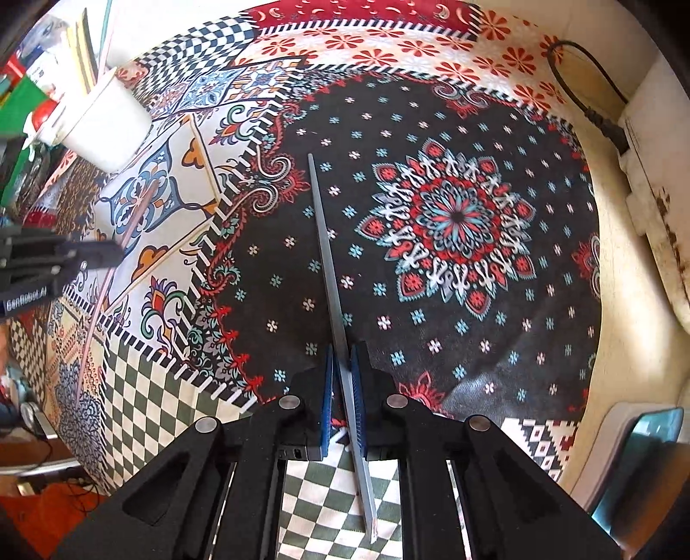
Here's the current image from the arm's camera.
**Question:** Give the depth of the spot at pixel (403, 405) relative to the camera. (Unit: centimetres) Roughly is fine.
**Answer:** 7

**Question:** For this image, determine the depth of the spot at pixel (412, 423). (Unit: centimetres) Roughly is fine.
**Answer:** 6

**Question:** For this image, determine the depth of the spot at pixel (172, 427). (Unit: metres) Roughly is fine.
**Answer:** 0.13

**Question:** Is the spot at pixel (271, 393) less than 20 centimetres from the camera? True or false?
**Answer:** true

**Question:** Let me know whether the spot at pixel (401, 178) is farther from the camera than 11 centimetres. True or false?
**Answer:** true

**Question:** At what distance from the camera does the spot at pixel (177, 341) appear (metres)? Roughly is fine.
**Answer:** 0.14

